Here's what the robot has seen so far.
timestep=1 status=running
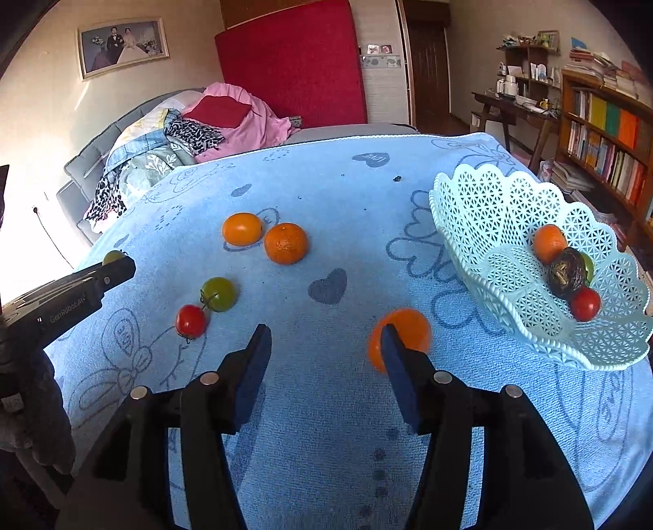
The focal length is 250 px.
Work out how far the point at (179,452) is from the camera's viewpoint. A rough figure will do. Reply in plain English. 0.11 m, roughly.
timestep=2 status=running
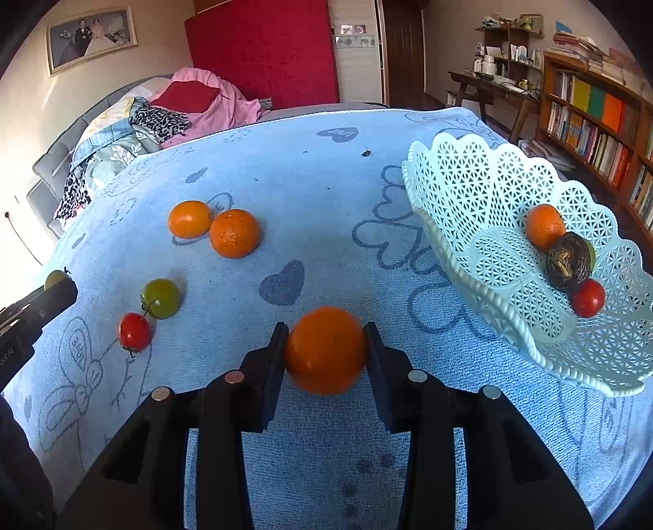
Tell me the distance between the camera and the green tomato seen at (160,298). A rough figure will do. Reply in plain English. It's roughly 0.14 m from the lens.
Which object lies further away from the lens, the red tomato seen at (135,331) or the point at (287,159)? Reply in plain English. My answer is the point at (287,159).
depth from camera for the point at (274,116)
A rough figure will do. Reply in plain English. It's roughly 1.76 m from the lens.
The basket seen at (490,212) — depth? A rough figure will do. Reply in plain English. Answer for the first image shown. It's about 0.20 m away.
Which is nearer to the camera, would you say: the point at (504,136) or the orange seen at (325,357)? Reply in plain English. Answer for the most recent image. The orange seen at (325,357) is nearer the lens.
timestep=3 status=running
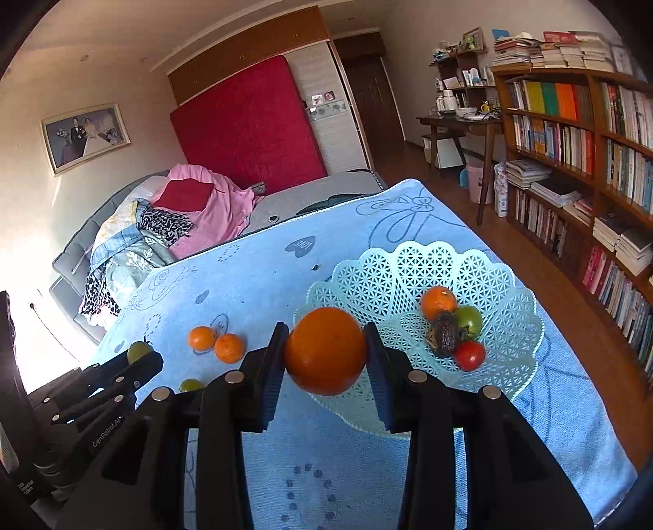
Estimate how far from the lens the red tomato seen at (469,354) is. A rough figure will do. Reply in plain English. It's 0.17 m away.
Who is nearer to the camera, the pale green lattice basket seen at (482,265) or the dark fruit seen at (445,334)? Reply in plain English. The dark fruit is closer.
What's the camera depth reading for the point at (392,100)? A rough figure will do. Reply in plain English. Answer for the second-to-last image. Roughly 3.36 m from the viewpoint.
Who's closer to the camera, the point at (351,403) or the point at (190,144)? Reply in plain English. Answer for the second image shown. That would be the point at (351,403).
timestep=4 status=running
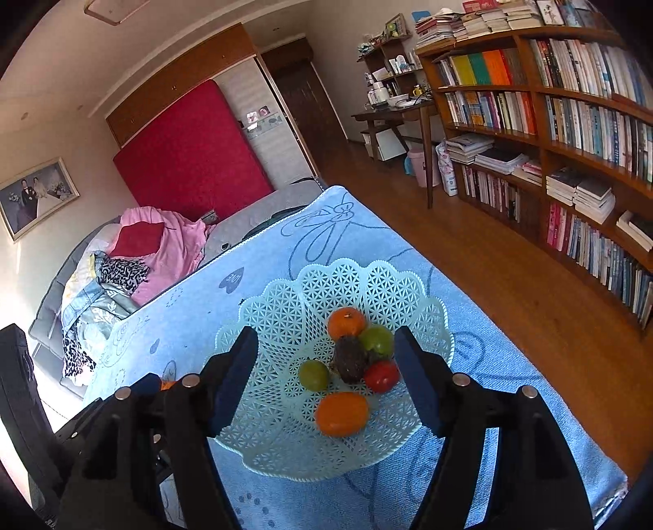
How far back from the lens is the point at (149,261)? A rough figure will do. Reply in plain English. That's 1.34 m.
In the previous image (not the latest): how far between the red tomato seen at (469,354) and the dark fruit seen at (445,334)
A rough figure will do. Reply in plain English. approx 0.03 m
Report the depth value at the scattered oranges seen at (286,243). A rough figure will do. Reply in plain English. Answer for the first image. The scattered oranges seen at (286,243) sit about 0.21 m away.
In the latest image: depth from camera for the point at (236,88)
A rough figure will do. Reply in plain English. The point at (236,88) sits about 2.52 m away.
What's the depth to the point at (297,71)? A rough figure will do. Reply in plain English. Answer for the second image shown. The depth is 2.22 m.
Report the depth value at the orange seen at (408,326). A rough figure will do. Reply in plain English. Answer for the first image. It's roughly 0.12 m from the lens.
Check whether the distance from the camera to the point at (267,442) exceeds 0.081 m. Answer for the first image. yes
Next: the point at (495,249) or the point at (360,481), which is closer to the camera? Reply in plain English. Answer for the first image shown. The point at (360,481) is closest.
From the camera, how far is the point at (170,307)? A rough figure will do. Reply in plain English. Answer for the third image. 0.44 m from the camera.
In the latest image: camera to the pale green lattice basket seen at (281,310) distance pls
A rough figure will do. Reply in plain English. The pale green lattice basket seen at (281,310) sits about 0.28 m away.
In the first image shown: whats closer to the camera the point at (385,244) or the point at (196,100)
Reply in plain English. The point at (385,244) is nearer the lens.
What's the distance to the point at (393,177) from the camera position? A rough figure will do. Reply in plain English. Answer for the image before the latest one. 2.98 m, roughly.
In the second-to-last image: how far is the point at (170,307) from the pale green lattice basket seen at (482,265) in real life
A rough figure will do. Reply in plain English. I'd say 0.54 m.
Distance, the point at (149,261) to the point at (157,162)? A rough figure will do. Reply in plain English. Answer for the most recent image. Around 2.08 m.
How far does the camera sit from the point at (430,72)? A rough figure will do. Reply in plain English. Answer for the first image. 3.58 m.
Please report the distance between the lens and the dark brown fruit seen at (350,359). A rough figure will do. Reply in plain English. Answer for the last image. It's about 0.19 m away.
